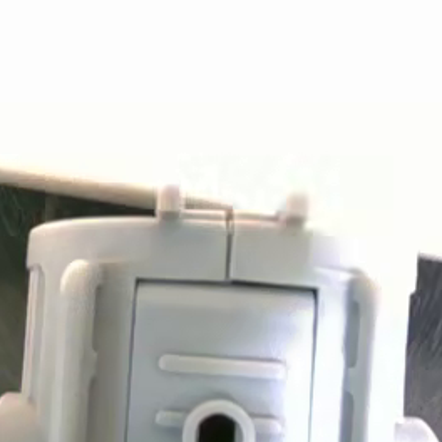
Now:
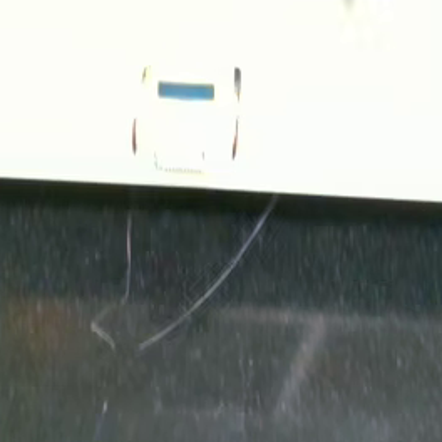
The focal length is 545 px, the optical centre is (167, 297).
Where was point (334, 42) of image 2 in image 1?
out of view
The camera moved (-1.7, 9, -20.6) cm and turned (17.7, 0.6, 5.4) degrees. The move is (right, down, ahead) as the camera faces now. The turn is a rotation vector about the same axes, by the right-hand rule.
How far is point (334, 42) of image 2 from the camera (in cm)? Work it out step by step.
In image 1: out of view, so can't triangulate
Depth by eye ~ 38.9 cm
